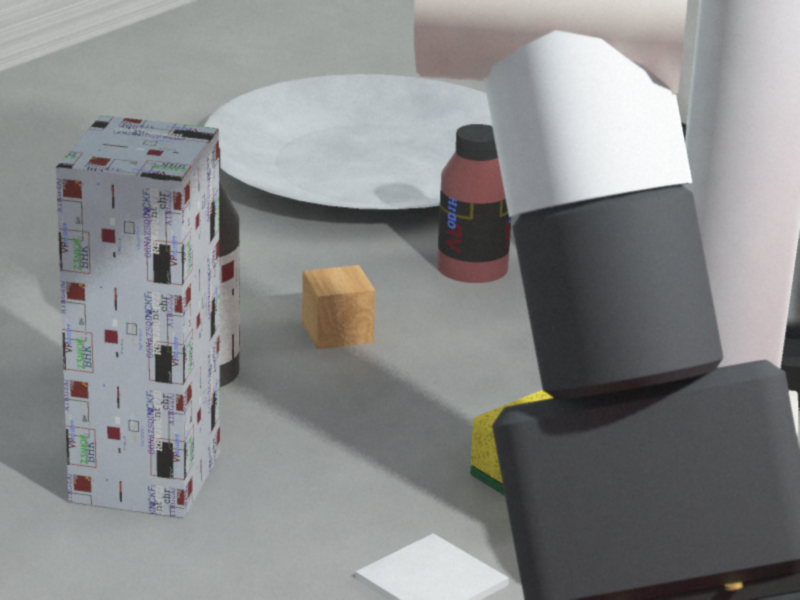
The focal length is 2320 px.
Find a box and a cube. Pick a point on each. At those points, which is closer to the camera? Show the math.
Box: at (140, 313), depth: about 119.2 cm
Cube: at (338, 306), depth: about 141.0 cm
Depths: 119.2 < 141.0
Closer to the camera: box
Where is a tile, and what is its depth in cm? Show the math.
Location: (431, 573)
Opposite edges: (366, 567), (488, 567)
Size in pixels = 488 - 366 = 122 px
Actual size: about 6.3 cm
Distance = focal length * actual size / size in pixels = 2320 * 6.3 / 122 = 119.8 cm
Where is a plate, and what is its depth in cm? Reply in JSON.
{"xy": [348, 138], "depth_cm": 170.6}
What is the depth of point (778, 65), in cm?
96.7
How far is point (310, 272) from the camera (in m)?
1.43
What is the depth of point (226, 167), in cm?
160.4
